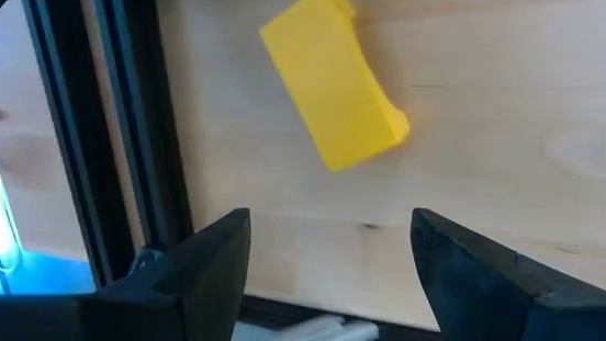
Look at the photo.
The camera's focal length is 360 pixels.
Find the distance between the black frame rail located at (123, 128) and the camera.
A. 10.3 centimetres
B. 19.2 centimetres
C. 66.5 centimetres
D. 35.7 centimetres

B

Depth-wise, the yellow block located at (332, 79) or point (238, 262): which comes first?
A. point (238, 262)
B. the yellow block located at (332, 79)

A

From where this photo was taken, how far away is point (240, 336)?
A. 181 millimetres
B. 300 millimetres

A

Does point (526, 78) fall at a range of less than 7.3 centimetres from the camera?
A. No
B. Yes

A

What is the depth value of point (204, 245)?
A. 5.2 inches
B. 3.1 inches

B

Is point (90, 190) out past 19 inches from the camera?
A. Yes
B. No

B

